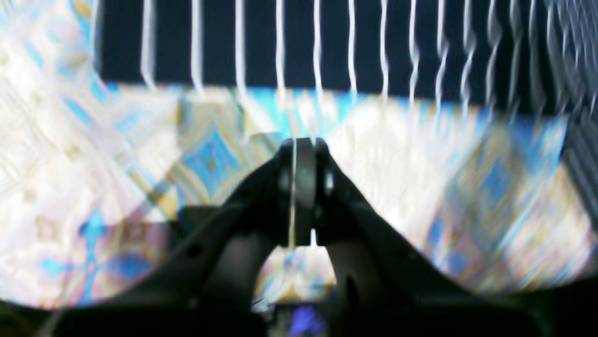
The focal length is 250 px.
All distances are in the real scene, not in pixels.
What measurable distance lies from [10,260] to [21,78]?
0.104m

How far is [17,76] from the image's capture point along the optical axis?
0.452 feet

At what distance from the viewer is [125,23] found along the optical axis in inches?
5.80

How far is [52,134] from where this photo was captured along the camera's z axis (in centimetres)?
14.2

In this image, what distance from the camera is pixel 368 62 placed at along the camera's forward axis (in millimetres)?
172

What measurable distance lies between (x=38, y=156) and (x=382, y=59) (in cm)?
21.8

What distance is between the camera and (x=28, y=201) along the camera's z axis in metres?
0.143

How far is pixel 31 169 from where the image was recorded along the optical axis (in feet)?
0.465

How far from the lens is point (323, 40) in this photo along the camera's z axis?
0.167 metres

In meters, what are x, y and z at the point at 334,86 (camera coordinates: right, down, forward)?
(0.020, -0.056, 0.169)

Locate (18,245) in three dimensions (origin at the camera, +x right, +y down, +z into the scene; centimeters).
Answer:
(-16.5, 4.3, 14.3)

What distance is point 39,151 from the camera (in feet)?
0.465

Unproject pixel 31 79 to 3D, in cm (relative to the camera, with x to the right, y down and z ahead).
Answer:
(-15.3, -5.1, 13.9)

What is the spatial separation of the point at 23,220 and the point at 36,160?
36mm

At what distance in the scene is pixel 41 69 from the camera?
0.460ft

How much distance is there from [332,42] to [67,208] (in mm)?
191

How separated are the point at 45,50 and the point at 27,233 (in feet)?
0.344
